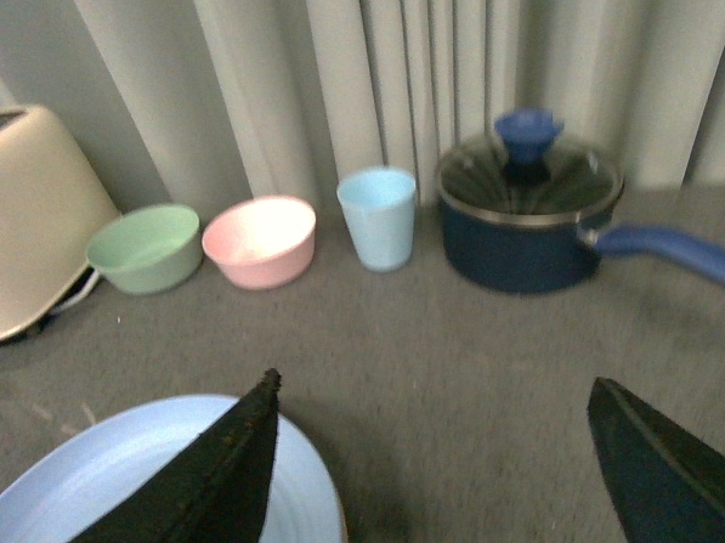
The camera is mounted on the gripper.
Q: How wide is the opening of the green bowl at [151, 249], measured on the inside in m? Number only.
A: 0.103
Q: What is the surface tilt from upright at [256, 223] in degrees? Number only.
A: 35
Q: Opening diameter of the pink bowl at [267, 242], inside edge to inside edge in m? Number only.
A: 0.104
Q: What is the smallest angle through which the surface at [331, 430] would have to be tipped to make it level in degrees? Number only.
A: 0
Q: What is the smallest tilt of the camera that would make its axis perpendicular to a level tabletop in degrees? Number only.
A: 53
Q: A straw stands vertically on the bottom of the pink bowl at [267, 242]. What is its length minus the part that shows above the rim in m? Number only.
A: 0.041
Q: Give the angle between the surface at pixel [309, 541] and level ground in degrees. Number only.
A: 36
